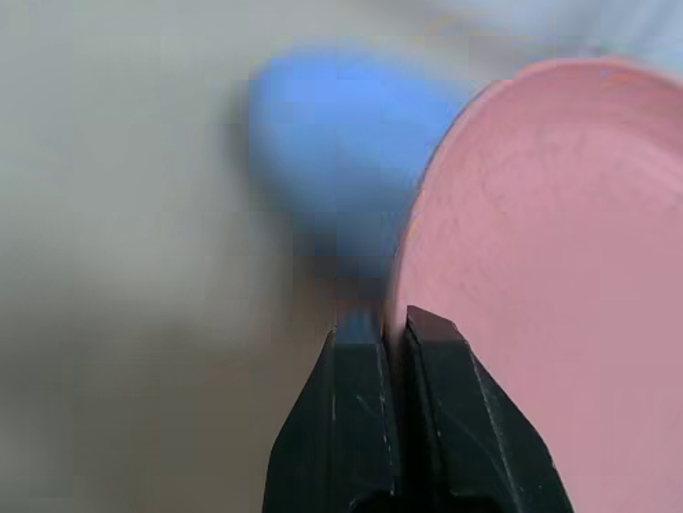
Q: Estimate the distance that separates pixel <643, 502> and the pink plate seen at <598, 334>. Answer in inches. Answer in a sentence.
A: The direct distance between pixel <643, 502> and the pink plate seen at <598, 334> works out to 1.7 inches.
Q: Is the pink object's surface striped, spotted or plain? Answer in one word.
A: Plain
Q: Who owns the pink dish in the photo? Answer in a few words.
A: Can't tell from the photo
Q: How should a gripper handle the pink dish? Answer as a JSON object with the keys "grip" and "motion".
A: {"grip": "pinch the rim firmly but gently", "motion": "move slowly and keep it steady"}
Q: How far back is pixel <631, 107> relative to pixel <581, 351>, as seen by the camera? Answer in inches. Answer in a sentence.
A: The range offset of pixel <631, 107> beyond pixel <581, 351> is 1.1 inches.
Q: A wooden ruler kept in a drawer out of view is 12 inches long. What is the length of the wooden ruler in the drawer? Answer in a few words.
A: 12 inches
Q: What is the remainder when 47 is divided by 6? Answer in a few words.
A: The remainder is 5
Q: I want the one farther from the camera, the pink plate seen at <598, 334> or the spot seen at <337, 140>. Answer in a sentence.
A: In this photo, of the pink plate seen at <598, 334> and the spot seen at <337, 140>, the more distant one is the spot seen at <337, 140>.
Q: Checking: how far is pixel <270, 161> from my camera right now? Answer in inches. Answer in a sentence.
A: From the lens, pixel <270, 161> is about 8.5 inches away.
